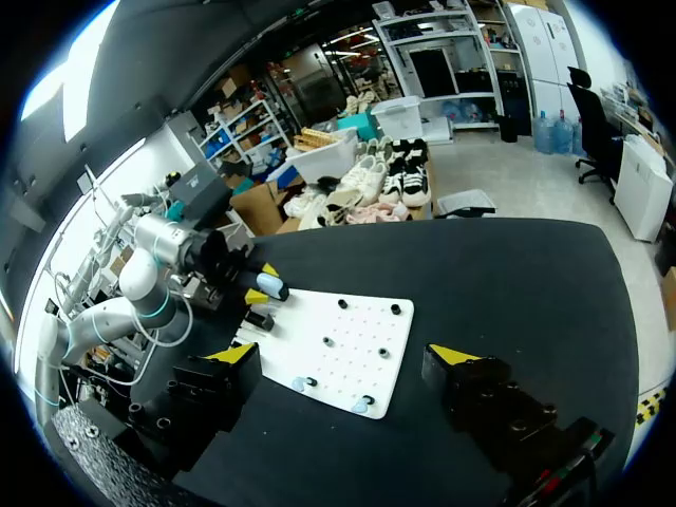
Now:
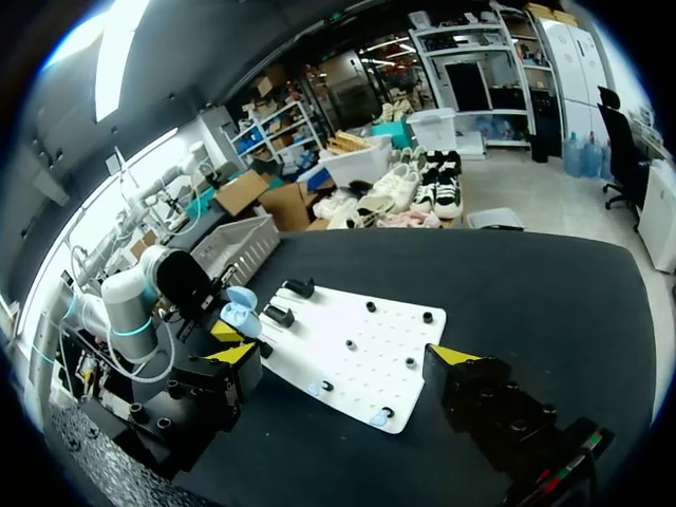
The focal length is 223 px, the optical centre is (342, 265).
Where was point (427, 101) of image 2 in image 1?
[393, 89]
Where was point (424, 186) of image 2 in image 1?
[391, 176]
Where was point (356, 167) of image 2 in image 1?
[323, 163]
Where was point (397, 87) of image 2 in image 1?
[362, 77]
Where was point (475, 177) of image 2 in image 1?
[444, 161]
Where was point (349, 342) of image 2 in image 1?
[326, 339]
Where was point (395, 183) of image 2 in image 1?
[362, 175]
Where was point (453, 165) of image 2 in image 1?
[420, 153]
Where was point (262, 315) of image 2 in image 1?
[244, 322]
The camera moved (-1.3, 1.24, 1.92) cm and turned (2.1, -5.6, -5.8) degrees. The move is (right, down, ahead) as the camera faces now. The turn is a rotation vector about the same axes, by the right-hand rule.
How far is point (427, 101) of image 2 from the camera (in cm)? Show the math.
Same point in image 1: (393, 89)
Lens distortion: too large to triangulate
Depth by eye ≈ 341.3 cm
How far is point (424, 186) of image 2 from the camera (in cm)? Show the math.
Same point in image 1: (391, 176)
Lens distortion: too large to triangulate
Depth by eye ≈ 84.3 cm
